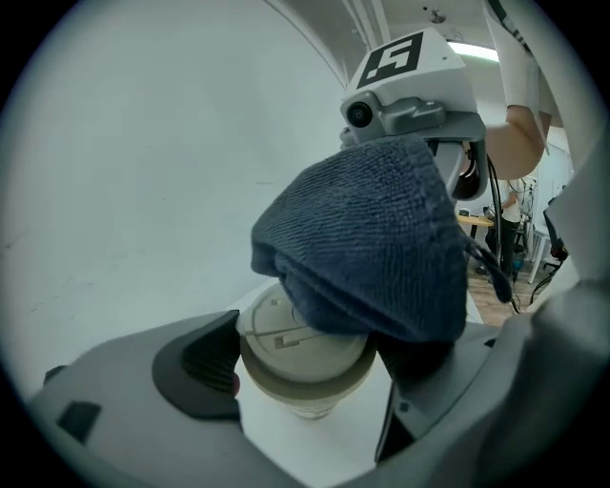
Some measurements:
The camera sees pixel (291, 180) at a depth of fifty-seven centimetres.
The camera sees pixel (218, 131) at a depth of thirty centimetres.
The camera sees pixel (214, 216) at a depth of thirty-four centimetres.
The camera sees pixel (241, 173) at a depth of thirty-nine centimetres.
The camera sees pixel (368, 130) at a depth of ten centimetres.
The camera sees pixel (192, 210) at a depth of twenty-nine centimetres.
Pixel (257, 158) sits forty-three centimetres from the camera.
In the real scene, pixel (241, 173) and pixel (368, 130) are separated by forty centimetres, point to point.
